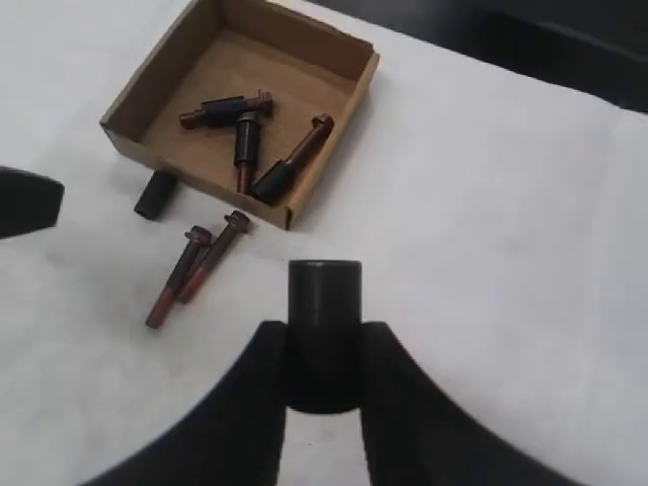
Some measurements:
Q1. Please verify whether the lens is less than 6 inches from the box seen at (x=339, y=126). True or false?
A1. False.

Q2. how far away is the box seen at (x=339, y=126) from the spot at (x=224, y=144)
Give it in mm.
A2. roughly 97 millimetres

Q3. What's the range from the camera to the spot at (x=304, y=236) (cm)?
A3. 37.1 centimetres.

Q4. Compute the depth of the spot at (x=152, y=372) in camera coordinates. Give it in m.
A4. The depth is 0.328 metres.

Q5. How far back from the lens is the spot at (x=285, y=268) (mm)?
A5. Roughly 360 millimetres.

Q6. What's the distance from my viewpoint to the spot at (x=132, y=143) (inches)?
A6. Roughly 13.8 inches from the viewpoint.

